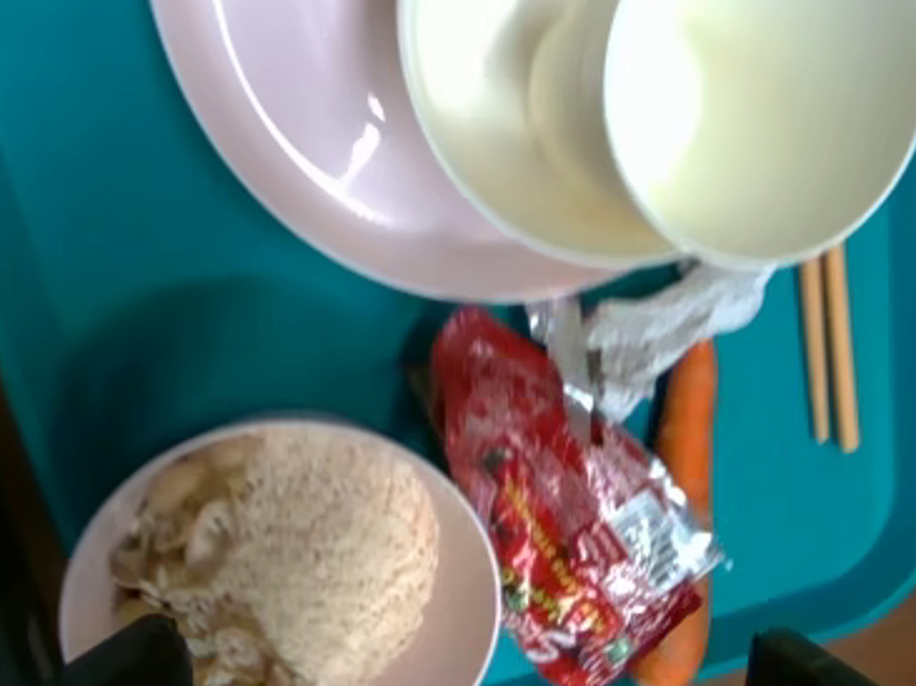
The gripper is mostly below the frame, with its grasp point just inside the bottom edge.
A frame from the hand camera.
offset from gripper axis to the carrot at pixel (664, 669): Right by 6.7 cm and down by 14.4 cm
forward reach from the gripper tips to the carrot at pixel (664, 669): 13.6 cm
